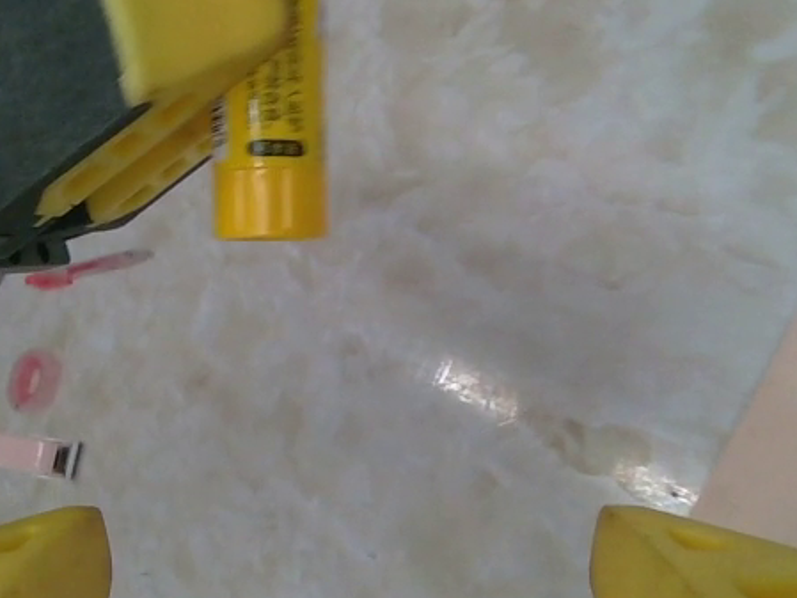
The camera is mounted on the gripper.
What displacement of the glue stick seen at x=268, y=155, in camera-frame left/right, up/down and forward/back, would make it coincide with the yellow cap seen at x=265, y=203?
Answer:
0.1 cm left, 1.0 cm down and 0.1 cm forward
In the robot's view, is the yellow cap seen at x=265, y=203 narrower than 3 cm? Yes or no?
Answer:
yes
